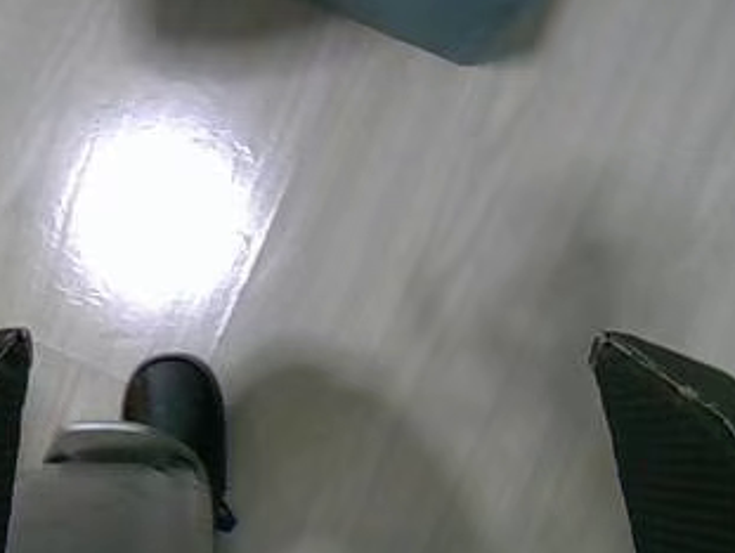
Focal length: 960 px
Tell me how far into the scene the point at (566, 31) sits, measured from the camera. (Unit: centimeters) 67.5 centimeters
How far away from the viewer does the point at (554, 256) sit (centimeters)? 68.5 centimeters
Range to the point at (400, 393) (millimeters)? 680 millimeters
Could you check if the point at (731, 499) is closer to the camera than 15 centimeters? yep
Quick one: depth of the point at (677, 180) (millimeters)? 687 millimeters
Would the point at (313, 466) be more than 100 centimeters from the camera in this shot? nope
